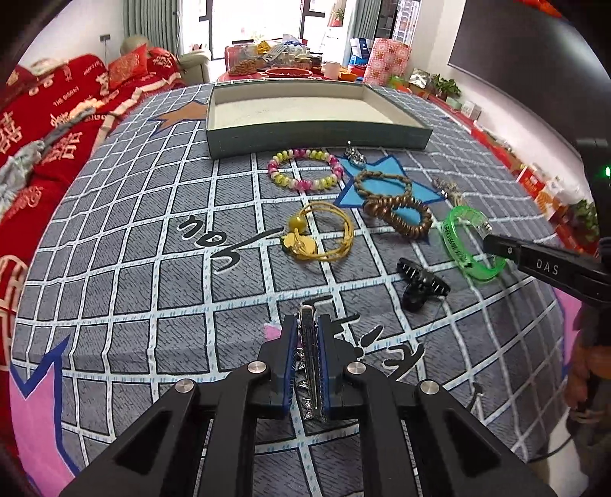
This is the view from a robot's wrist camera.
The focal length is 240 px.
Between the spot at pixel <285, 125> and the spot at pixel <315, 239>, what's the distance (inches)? Around 5 in.
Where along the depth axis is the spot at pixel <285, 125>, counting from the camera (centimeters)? It's roughly 21 cm from the lens.
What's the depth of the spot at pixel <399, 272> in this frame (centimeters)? The depth is 16 cm.
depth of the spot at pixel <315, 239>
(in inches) 7 in or so.
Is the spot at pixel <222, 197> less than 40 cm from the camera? yes
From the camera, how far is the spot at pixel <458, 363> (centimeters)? Somewhere near 12 cm.
